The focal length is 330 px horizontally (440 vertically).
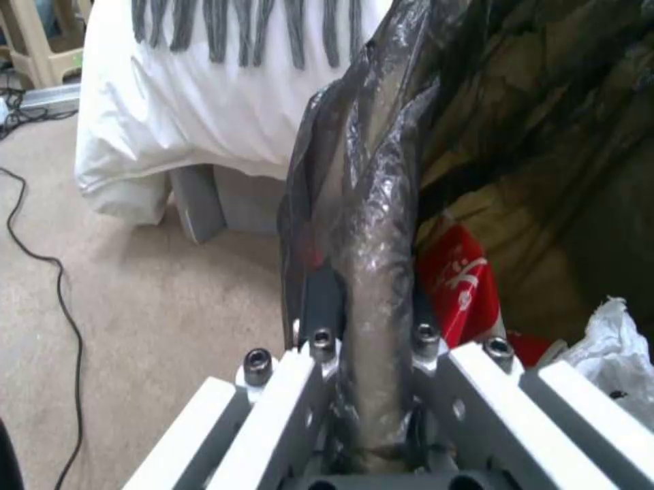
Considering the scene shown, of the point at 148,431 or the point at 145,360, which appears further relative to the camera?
the point at 145,360

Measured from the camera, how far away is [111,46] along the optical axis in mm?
628

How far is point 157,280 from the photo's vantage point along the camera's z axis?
2.599ft

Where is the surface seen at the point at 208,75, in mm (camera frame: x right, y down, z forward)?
(-205, -222, 571)

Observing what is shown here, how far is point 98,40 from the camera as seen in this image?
638 millimetres

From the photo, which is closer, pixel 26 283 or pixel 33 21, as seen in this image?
pixel 26 283

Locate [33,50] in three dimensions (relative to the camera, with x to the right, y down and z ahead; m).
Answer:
(-1.308, -0.659, 1.472)

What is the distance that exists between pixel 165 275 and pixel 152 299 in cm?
6.3

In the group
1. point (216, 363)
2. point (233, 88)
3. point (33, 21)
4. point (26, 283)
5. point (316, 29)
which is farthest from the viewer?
point (33, 21)

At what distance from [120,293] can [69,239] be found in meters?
0.280

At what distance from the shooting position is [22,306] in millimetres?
740

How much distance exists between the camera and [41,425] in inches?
22.26

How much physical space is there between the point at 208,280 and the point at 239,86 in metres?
0.381

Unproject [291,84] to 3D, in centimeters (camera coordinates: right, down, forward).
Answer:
(-5.3, -18.2, 49.6)

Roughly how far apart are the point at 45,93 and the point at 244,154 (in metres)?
1.479

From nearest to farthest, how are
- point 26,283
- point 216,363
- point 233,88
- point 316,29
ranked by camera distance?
1. point 316,29
2. point 233,88
3. point 216,363
4. point 26,283

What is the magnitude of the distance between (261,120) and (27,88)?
5.627 ft

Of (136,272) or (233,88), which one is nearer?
(233,88)

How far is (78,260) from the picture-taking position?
83.8cm

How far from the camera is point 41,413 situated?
57.8 cm

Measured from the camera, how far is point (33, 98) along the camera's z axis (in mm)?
1471

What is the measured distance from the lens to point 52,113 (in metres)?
1.466

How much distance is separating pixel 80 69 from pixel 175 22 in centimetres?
141.9
